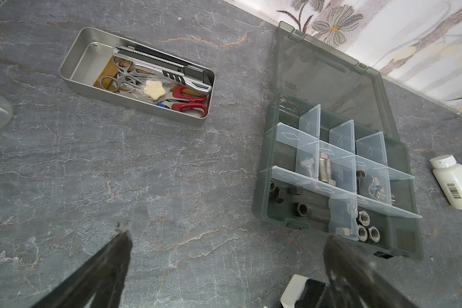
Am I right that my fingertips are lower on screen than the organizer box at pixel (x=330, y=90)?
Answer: Yes.
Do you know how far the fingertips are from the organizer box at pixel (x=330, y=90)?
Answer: It measures 16.8 inches.
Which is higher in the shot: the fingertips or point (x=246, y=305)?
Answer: The fingertips are higher in the shot.
